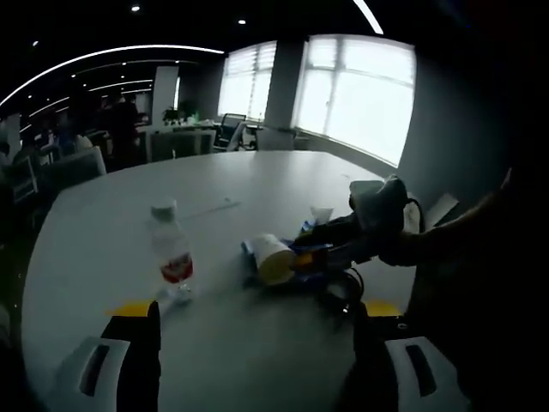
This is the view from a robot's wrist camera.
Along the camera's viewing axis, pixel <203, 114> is 442.1 cm out.
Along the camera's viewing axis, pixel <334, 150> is 240.5 cm out.
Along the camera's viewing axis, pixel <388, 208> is 18.1 cm out.
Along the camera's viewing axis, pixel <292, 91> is 250.5 cm out.
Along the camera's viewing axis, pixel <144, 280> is 27.4 cm out.
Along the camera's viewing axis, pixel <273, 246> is 30.4 cm out.
